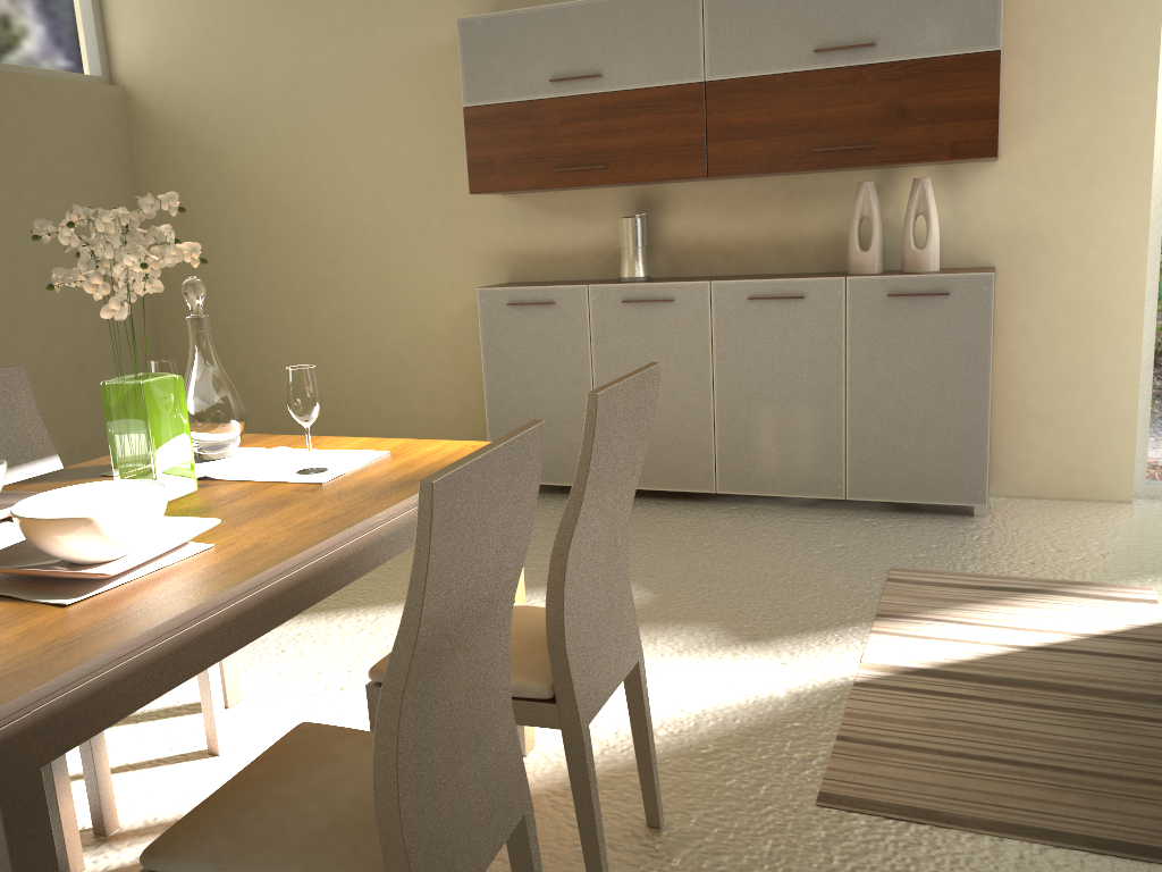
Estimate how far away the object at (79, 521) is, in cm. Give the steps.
Edges: (11, 515), (166, 495)
Real span ≈ 25.5 cm
Apparent span = √((166 − 11)² + (515 − 495)²) = 156 px
Focal length ≈ 1010 px
Depth = focal length × real span / apparent span = 1010 × 25.5 / 156 = 165.1 cm
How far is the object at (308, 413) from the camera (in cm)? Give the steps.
Edges: (300, 365), (311, 476)
Real span ≈ 24.3 cm
Apparent span = √((311 − 300)² + (476 − 365)²) = 112 px
Depth = focal length × real span / apparent span = 1010 × 24.3 / 112 = 219.1 cm
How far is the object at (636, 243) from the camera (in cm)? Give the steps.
Edges: (633, 215), (635, 280)
Real span ≈ 30.6 cm
Apparent span = √((635 − 633)² + (280 − 215)²) = 65 px
Depth = focal length × real span / apparent span = 1010 × 30.6 / 65 = 475.5 cm
